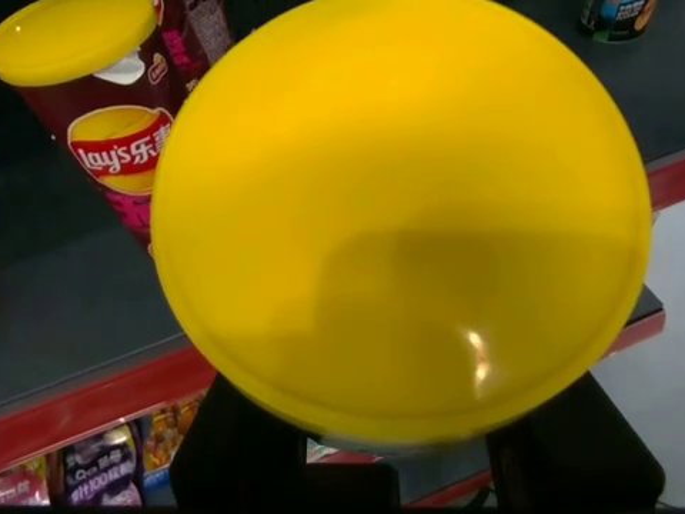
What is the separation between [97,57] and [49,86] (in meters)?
0.023

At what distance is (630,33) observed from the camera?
0.481 m

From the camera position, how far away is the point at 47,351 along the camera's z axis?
35.5 centimetres

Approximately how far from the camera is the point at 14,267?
41.5 cm

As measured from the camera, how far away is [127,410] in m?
0.350

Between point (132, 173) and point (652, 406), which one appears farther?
point (652, 406)

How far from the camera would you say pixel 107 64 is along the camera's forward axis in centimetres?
18.5

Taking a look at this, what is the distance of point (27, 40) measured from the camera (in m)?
0.192

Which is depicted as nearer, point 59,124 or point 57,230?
point 59,124

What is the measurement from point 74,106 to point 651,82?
1.610 feet

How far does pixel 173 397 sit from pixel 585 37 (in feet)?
1.772

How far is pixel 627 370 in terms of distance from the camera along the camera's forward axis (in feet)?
3.946

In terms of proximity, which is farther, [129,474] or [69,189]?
[129,474]

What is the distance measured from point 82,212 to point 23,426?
19.8cm

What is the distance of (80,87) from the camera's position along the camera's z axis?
0.187 meters

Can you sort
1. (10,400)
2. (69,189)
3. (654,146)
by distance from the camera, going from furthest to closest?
(69,189)
(654,146)
(10,400)

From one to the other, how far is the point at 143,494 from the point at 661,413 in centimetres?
117.8

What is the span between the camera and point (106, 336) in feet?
1.170

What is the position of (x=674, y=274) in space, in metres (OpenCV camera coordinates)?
(0.944, 0.051, 1.320)

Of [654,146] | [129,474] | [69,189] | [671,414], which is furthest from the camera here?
[671,414]

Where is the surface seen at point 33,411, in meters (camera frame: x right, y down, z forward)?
(-0.222, 0.111, 0.334)

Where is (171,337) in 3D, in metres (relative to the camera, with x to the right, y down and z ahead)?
(-0.127, 0.060, 0.346)

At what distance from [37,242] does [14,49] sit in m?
0.290
